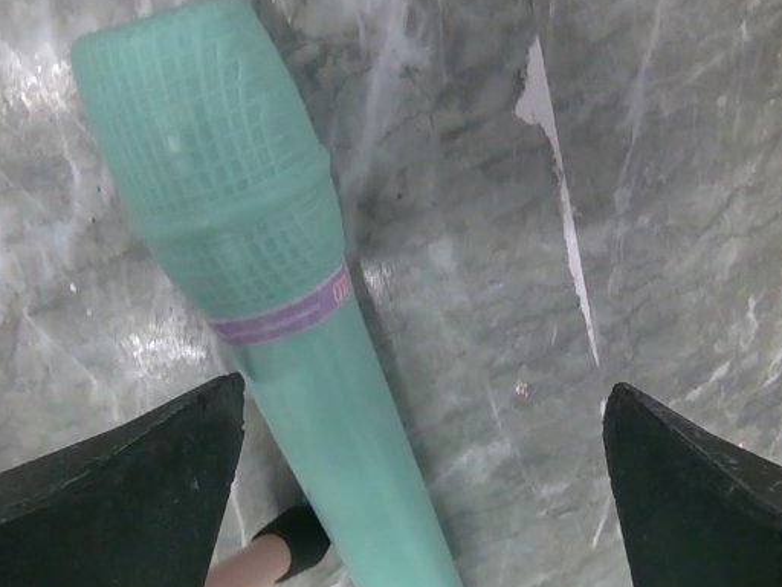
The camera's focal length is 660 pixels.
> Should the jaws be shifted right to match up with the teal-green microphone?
no
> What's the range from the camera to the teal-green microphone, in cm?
approx. 12.2 cm
